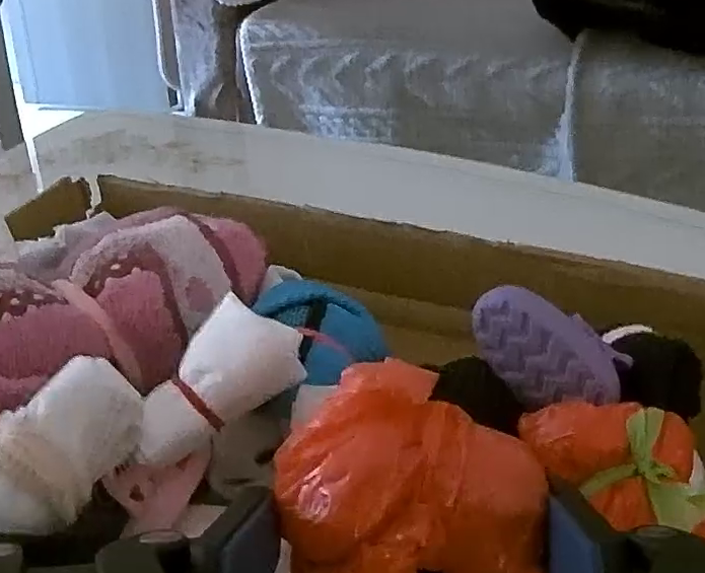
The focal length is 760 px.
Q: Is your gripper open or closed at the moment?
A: It is open.
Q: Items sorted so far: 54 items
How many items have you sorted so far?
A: I have sorted 54 items so far.
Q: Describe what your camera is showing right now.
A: A cardboard box holds orange plastic bundles, rolled-up fabric items and a purple shoe, with a grey padded surface in the background.
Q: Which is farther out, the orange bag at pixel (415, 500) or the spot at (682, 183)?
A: the spot at (682, 183)
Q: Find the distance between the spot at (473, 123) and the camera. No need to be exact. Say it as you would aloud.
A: one thousand one hundred one millimetres
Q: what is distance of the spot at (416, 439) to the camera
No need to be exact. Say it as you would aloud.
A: one hundred thirty-nine millimetres
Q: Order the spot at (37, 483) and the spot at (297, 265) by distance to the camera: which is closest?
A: the spot at (37, 483)
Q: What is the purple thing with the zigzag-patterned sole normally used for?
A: It is footwear, normally worn on the foot to protect it.
